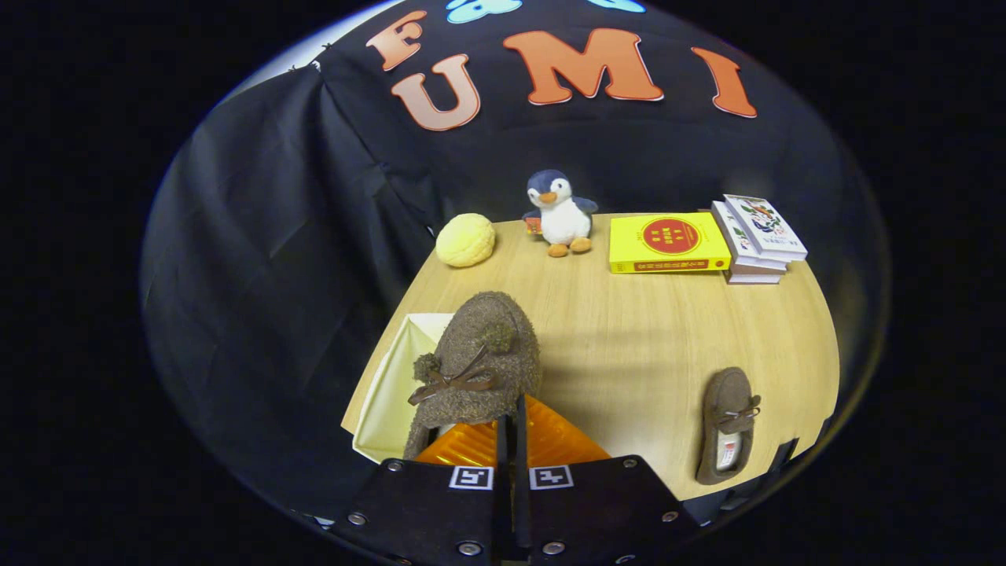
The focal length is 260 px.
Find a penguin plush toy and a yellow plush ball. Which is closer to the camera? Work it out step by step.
Penguin plush toy: at (559, 212), depth ≈ 56.9 cm
Yellow plush ball: at (465, 240), depth ≈ 63.6 cm
Compare the depths: 56.9 < 63.6
Answer: penguin plush toy
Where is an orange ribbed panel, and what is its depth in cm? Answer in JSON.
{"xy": [562, 440], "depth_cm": 9.0}
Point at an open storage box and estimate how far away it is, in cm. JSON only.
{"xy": [393, 385], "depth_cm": 34.7}
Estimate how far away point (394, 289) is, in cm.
106.2
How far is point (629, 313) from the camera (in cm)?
46.0
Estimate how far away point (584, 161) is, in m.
0.659
